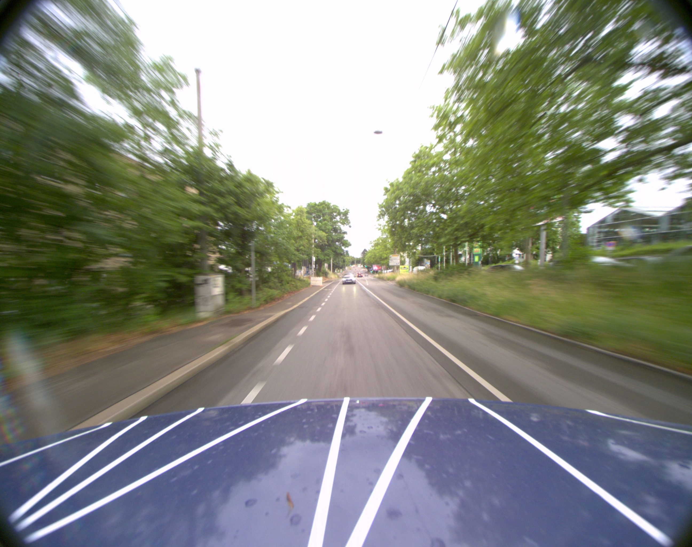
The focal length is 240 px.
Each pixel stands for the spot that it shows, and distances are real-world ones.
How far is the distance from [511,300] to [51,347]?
39.4 ft

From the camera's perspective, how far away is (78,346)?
486 centimetres

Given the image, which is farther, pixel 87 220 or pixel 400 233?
pixel 400 233

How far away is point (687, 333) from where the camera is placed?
4134mm

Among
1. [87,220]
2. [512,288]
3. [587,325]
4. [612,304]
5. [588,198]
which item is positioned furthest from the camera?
[588,198]

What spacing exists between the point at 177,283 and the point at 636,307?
41.2ft

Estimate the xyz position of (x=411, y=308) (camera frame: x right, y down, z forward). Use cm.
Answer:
(302, 153, 1145)

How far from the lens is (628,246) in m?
23.7

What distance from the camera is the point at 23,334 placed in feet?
13.8

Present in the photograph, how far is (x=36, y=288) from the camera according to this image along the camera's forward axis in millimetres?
5008

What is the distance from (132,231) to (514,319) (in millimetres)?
11720

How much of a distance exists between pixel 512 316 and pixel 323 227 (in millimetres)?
34431

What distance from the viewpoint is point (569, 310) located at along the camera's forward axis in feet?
22.2

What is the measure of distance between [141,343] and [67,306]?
1467 millimetres

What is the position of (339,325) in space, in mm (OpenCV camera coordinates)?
(-253, 1607, 7894)

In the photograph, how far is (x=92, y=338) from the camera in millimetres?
4811

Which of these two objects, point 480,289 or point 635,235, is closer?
point 480,289

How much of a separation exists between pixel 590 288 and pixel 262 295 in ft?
47.2

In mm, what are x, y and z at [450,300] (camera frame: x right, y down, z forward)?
(5204, 1209, 12216)

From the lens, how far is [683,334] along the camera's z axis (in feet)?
13.6

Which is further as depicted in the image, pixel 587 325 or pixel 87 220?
pixel 587 325

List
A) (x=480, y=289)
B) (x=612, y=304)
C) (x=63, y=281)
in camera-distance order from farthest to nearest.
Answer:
(x=480, y=289) → (x=612, y=304) → (x=63, y=281)

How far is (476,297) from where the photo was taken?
1089cm
